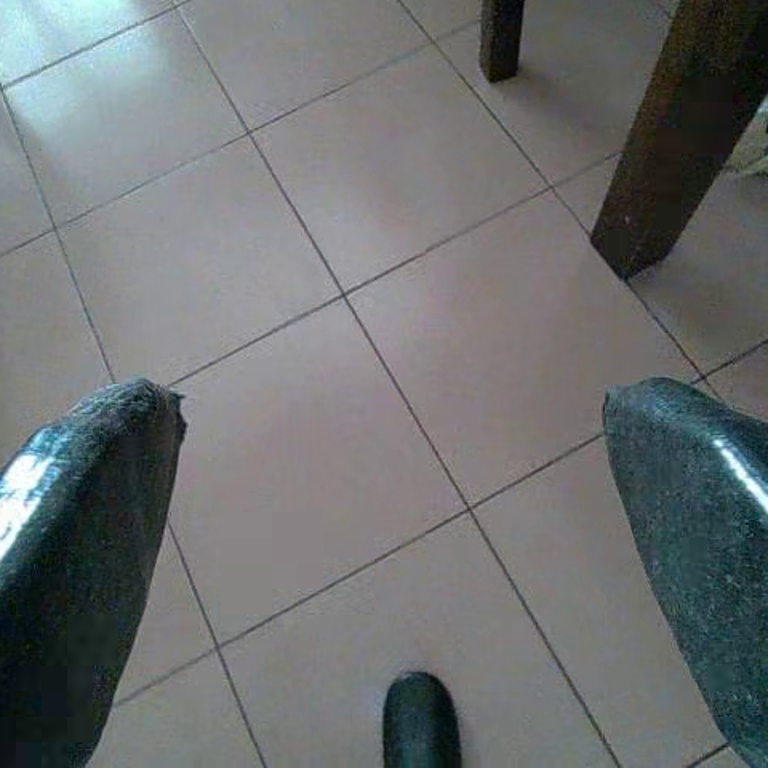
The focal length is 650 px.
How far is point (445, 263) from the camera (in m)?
0.769
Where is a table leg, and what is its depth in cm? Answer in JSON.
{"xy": [728, 48], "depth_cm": 43.0}
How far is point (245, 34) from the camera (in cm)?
93.1
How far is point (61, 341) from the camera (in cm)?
80.5
